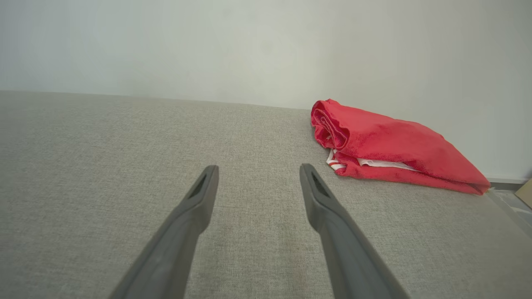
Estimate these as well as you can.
How much does the folded garment at (390, 145) measure along its longest side (millimeters)?
Approx. 222 mm

What's the range from the camera to the folded garment at (390, 145) (millimeters)?
Approx. 239 mm

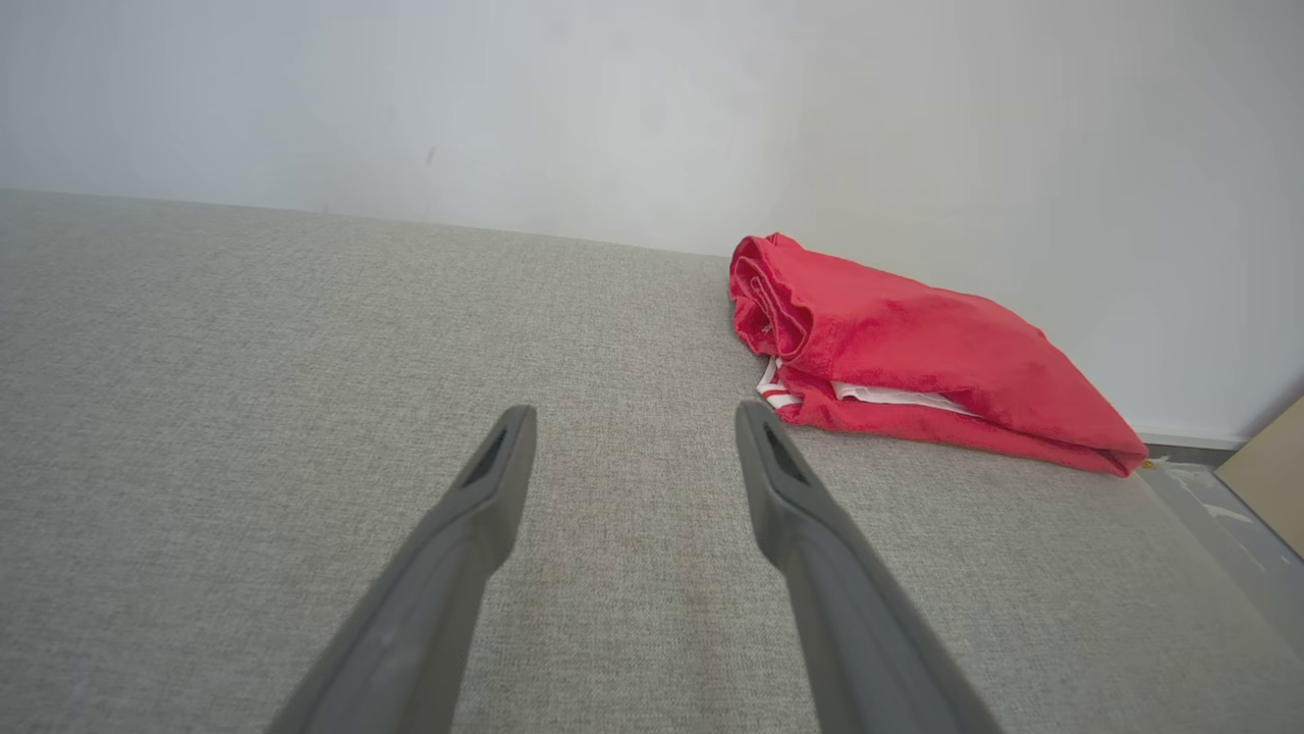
How much does the folded red garment at (917, 348) measure along its longest side (millimeters)?
Approx. 222 mm

What's the range from the camera to the folded red garment at (917, 348) (millimeters)?
Approx. 246 mm

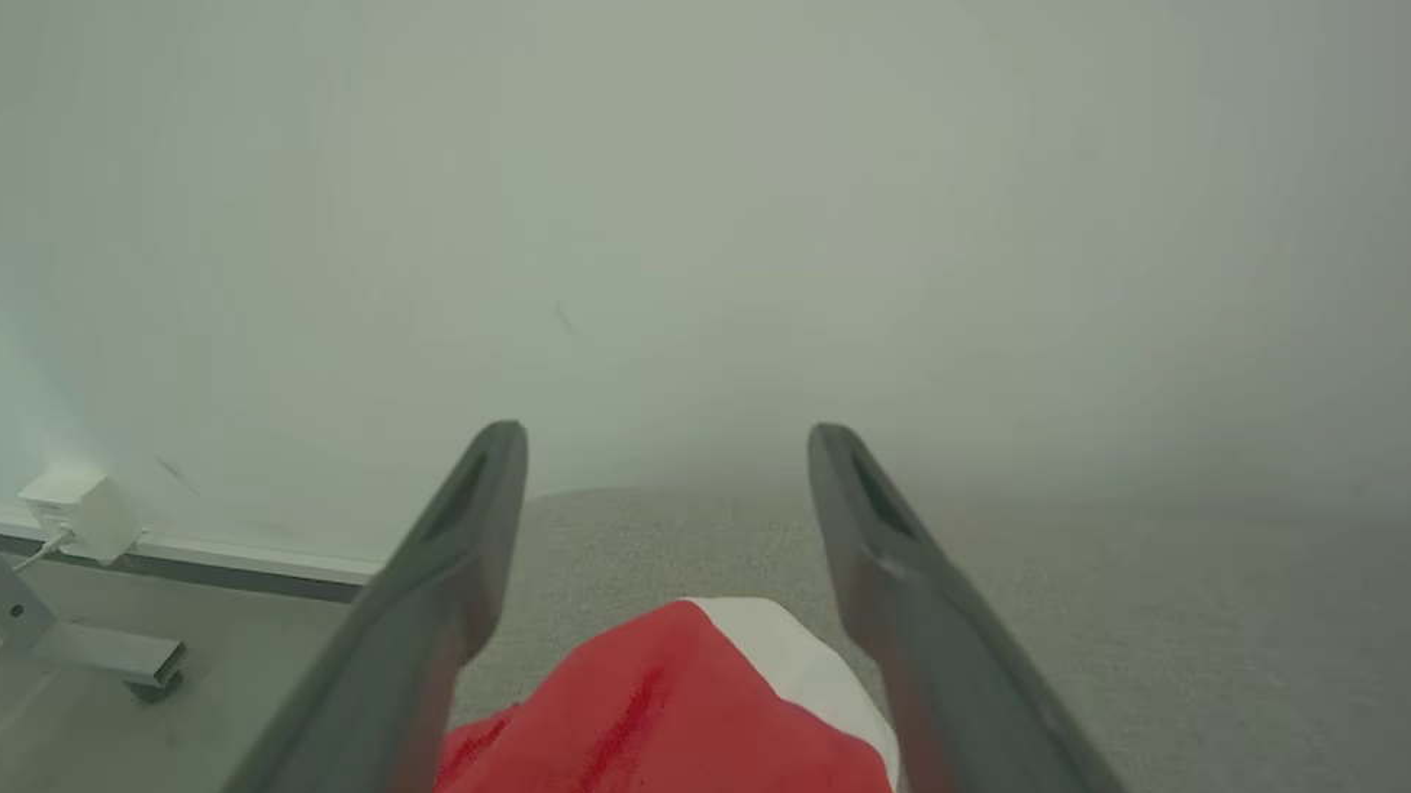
What's the range from the camera to the crumpled garment at (670, 770) (millimeters)?
Approx. 206 mm

